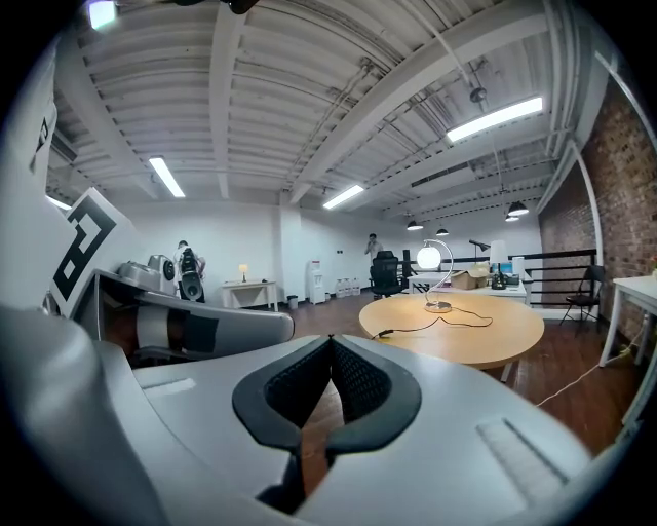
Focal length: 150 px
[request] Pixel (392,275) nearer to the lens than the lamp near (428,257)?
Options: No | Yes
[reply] No
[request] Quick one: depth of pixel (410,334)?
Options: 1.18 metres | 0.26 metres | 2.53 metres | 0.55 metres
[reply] 0.55 metres
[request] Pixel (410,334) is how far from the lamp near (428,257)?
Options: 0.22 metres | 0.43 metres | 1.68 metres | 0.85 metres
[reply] 0.43 metres
